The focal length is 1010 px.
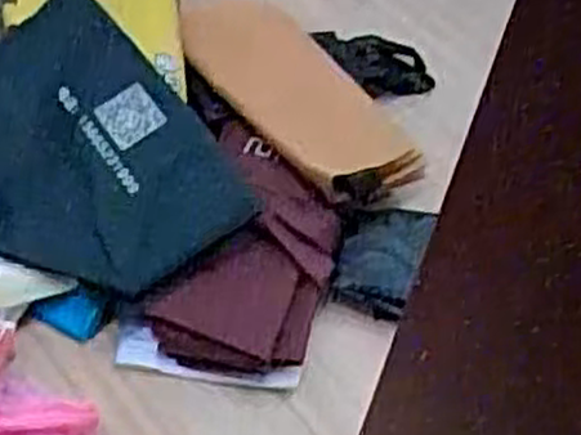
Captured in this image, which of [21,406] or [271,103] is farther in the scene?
[271,103]

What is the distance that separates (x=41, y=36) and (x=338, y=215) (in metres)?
0.29

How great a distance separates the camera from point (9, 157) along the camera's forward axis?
807 millimetres

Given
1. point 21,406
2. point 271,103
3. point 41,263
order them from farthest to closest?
1. point 271,103
2. point 41,263
3. point 21,406

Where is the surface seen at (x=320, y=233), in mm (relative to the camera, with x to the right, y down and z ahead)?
(24, 13, 839)

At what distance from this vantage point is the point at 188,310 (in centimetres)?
77.9

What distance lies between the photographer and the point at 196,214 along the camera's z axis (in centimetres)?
80.7

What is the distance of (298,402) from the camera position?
0.76 m

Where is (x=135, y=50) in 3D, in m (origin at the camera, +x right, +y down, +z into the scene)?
(-0.126, -0.136, 0.821)

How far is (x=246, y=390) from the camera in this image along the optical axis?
764mm

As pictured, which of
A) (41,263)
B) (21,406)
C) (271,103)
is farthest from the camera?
(271,103)

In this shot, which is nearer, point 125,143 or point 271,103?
point 125,143

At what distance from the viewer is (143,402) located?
2.482 feet

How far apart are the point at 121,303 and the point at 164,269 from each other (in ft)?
0.14

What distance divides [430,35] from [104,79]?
0.43 metres

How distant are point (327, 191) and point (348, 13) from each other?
0.31m

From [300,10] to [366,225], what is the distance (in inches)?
13.83

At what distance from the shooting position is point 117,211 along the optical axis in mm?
792

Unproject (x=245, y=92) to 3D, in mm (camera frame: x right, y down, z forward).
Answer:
(-41, -114, 919)

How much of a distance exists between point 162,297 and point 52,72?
0.701ft

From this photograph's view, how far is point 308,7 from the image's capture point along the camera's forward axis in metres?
1.10

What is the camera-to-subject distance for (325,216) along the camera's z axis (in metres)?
0.84
